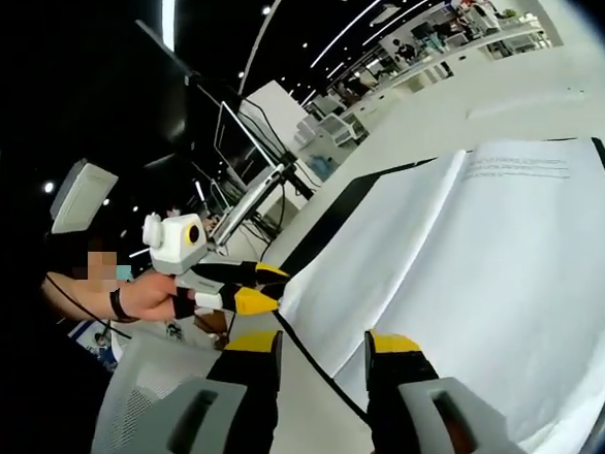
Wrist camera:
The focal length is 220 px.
In this image, the depth of the spot at (204, 246) is roughly two hundred eighty-six millimetres.
In this image, the depth of the spot at (413, 401) is roughly forty-three millimetres.
In this image, the depth of the spot at (442, 164) is roughly two hundred thirty-six millimetres.
